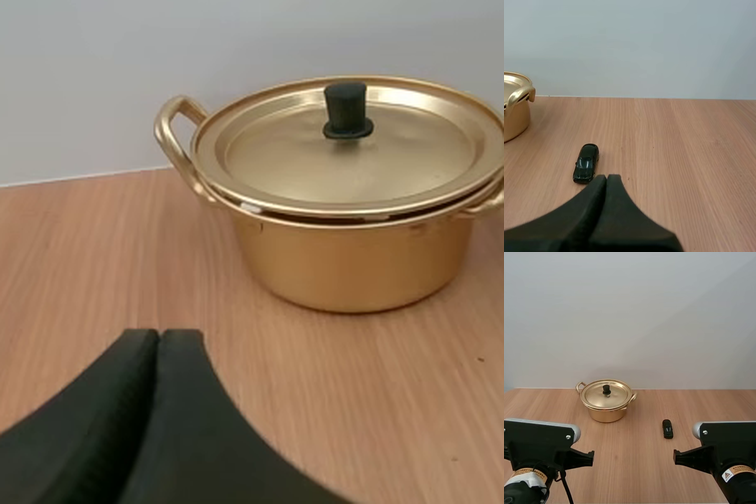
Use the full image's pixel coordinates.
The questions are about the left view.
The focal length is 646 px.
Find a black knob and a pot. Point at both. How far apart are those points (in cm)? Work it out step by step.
Black knob: at (347, 108), depth ~ 33.0 cm
Pot: at (352, 255), depth ~ 29.8 cm
Difference across the image ~ 7.3 cm
Depth difference = 33.0 - 29.8 = 3.2 cm
Total distance = sqrt(difference across the image**2 + depth difference**2) = sqrt(7.3**2 + 3.2**2) = 8.0 cm
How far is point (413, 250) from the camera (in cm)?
30.1
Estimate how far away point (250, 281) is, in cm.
36.4
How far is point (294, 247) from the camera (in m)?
0.306
